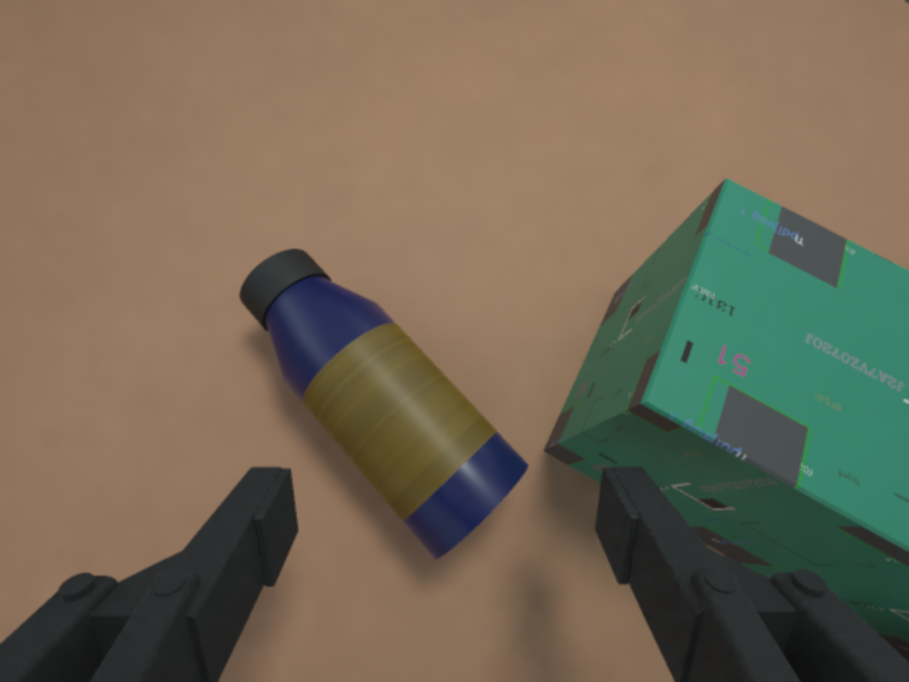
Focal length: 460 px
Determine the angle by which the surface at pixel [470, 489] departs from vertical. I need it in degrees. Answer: 85
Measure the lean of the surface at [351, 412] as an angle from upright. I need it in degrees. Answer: 53
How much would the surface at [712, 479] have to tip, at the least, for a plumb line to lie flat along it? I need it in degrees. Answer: 0
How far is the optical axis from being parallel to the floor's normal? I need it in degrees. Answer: 23
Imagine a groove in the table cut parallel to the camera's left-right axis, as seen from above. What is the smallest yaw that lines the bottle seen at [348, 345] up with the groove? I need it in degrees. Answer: 47
